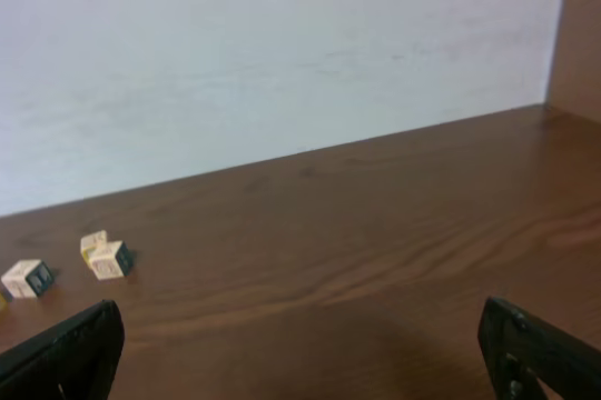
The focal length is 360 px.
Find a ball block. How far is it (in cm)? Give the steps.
Pixel: (110, 259)
Endpoints: (108, 242), (113, 276)
Size in pixels = √((113 - 108)² + (276 - 242)²) = 34 px
True size ≈ 3.9 cm
Distance = focal length · true size / size in pixels = 360 · 3.9 / 34 = 41.3 cm
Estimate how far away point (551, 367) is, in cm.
7.0
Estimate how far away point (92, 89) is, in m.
0.512
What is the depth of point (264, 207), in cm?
49.3
